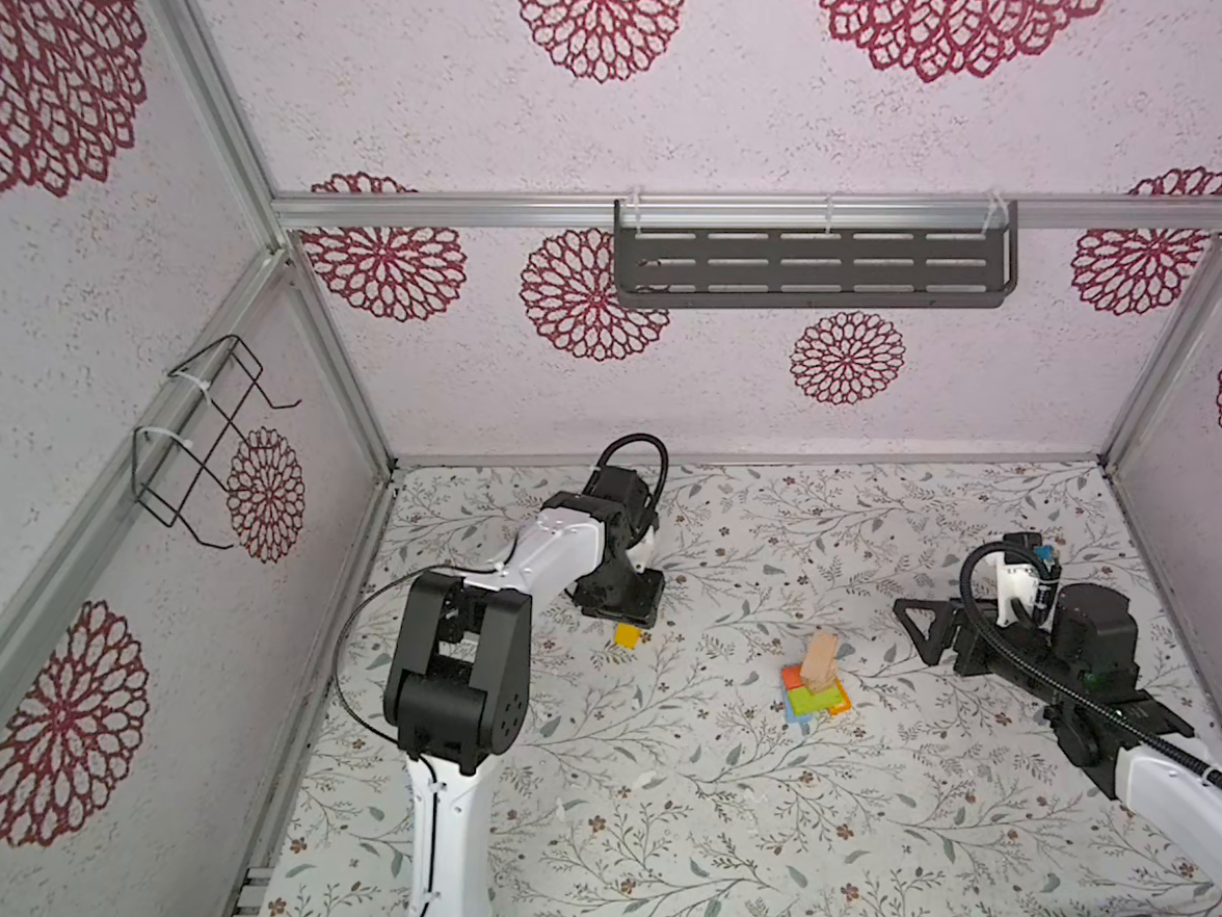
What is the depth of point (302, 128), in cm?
88.4
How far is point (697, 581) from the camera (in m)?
1.09
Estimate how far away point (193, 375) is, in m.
0.80
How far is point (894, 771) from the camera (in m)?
0.92
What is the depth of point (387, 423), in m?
1.22
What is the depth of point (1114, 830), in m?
0.87
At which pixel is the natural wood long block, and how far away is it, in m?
(819, 666), 0.890 m
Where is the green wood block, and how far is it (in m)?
(804, 702), 0.947 m
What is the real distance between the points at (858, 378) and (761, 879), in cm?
72.5
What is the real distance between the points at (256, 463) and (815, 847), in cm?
80.8
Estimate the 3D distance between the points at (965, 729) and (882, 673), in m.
0.12
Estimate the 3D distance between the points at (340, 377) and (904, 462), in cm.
87.1
